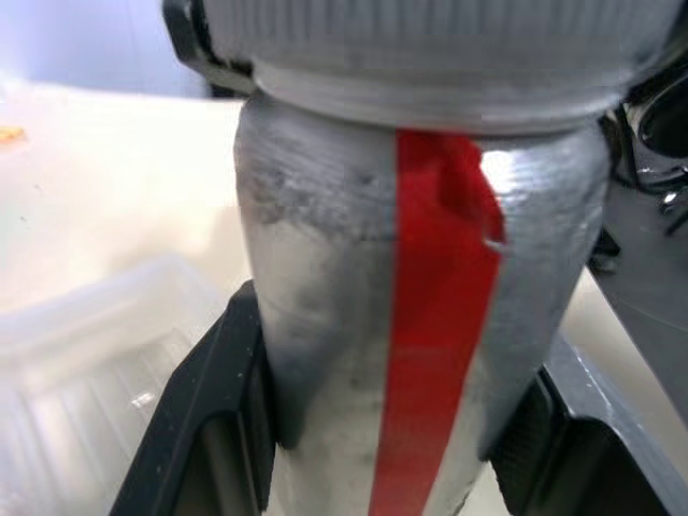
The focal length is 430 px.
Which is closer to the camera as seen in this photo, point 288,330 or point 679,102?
point 288,330

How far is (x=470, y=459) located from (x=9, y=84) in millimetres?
850

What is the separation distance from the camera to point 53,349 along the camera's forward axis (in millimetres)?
249

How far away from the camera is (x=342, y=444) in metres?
0.062

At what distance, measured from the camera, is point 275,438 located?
73 mm

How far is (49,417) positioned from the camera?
0.213 metres

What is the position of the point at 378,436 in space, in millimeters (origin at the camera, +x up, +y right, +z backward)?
(-25, 5, -60)

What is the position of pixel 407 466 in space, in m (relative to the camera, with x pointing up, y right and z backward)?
(-0.031, 0.010, -0.063)

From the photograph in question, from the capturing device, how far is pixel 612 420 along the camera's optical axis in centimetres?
5.7

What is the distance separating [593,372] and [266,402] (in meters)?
0.051

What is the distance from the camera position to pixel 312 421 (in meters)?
0.063

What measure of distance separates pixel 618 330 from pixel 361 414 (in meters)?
0.309

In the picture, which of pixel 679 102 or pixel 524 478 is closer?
pixel 524 478

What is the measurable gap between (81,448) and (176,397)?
0.187 m

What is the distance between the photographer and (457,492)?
0.072 m

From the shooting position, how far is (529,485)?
0.063m

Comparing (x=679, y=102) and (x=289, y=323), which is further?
(x=679, y=102)
